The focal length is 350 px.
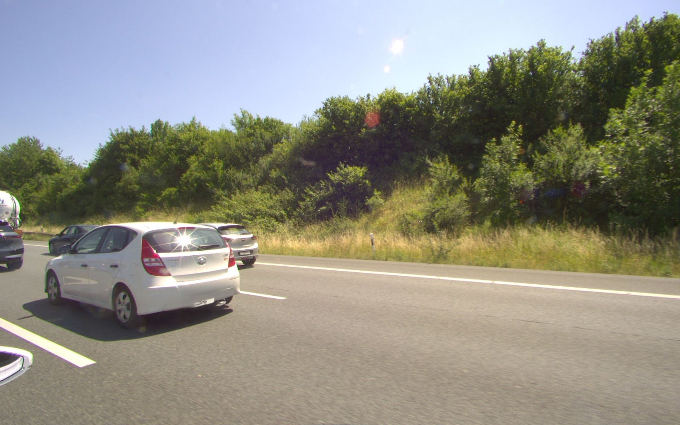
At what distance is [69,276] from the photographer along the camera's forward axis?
5.98 metres

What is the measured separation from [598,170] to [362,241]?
1047cm

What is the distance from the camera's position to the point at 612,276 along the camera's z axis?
30.3 feet

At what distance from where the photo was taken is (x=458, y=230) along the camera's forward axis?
1625 cm

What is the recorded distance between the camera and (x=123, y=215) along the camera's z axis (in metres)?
37.4

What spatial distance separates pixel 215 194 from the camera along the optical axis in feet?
105

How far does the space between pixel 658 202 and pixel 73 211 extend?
5335 cm

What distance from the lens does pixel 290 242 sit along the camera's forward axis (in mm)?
17549

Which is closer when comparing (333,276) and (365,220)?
(333,276)

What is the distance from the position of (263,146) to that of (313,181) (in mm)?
8693

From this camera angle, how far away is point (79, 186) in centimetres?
4346

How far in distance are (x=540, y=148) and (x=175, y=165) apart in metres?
33.9

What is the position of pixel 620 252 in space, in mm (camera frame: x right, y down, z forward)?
(8426, 967, 10466)

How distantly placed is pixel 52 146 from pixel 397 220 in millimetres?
69284

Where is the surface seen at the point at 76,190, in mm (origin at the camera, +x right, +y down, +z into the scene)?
(-32970, -3377, 43398)

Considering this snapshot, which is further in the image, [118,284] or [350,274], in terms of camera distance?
[350,274]

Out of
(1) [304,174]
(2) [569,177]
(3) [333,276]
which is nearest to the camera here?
(3) [333,276]

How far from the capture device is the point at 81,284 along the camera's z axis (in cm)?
572

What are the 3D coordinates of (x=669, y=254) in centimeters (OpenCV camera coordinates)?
(912, 95, 962)

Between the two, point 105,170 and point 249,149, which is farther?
point 105,170

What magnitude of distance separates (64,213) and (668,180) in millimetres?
61962

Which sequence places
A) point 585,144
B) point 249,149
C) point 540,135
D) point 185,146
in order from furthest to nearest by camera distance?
point 185,146 → point 249,149 → point 540,135 → point 585,144

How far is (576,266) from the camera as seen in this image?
10513mm
